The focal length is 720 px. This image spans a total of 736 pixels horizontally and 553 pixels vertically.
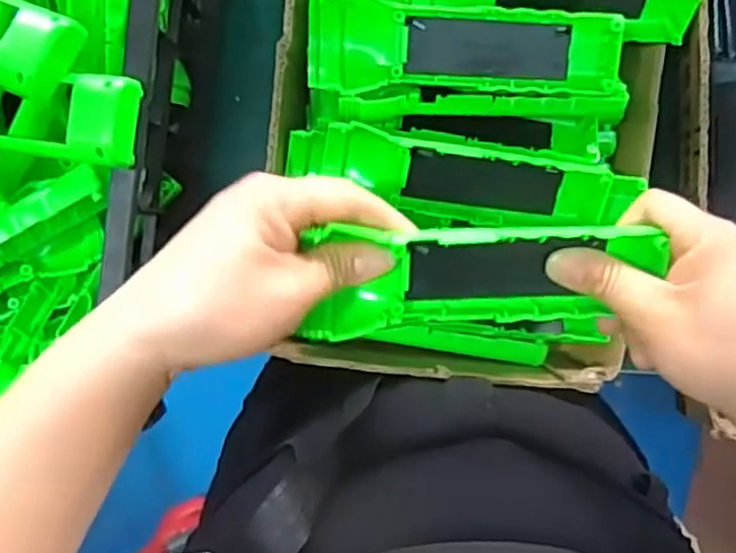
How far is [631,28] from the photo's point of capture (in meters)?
0.422

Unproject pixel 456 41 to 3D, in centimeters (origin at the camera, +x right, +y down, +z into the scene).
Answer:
(4.9, -12.8, 38.6)

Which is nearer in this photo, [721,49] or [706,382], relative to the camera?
[706,382]

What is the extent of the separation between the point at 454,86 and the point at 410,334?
15.3 centimetres

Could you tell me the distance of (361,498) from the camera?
1.029 ft

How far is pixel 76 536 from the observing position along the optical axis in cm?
29.7

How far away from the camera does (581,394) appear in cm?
42.3

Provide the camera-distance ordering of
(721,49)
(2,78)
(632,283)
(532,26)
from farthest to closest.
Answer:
(721,49)
(532,26)
(2,78)
(632,283)

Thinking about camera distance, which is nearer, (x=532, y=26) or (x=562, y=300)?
(x=562, y=300)

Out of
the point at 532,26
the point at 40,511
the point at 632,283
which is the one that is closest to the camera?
the point at 40,511

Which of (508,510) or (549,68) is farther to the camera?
(549,68)

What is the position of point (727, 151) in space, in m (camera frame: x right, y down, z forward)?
(0.251, -0.087, 0.480)

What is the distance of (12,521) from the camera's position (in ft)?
0.875

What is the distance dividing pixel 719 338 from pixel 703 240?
0.131ft

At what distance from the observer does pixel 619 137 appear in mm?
449

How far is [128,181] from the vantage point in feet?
1.171

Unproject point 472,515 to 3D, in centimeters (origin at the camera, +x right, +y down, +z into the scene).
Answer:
(4.5, 10.1, 30.2)

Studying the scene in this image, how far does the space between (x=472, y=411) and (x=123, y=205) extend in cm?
20.2

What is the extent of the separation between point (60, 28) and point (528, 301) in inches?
9.72

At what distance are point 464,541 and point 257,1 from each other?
37.3 centimetres

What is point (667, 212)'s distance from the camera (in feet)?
0.993

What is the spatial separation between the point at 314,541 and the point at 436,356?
16.9 centimetres

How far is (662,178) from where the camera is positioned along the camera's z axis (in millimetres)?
489
